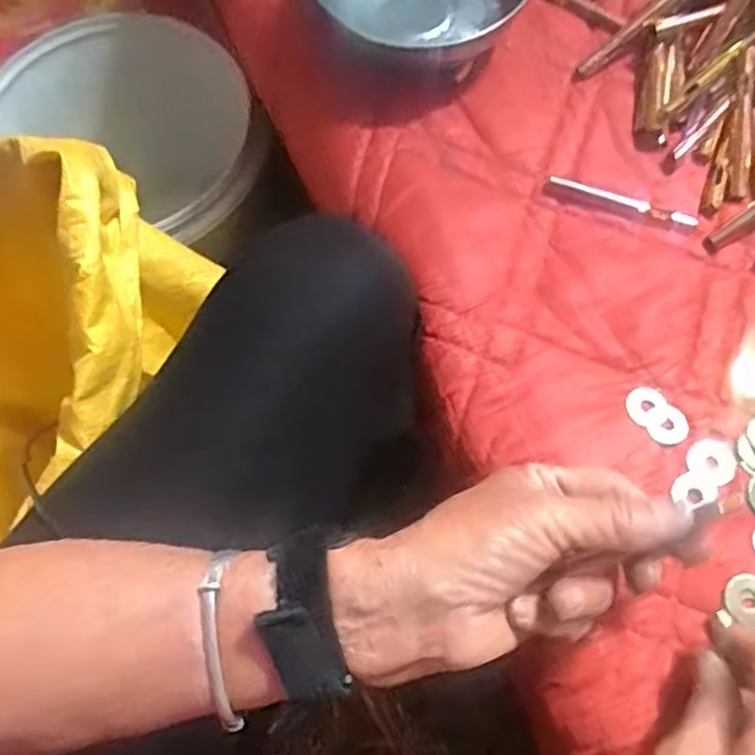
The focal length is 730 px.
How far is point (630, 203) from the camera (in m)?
0.427
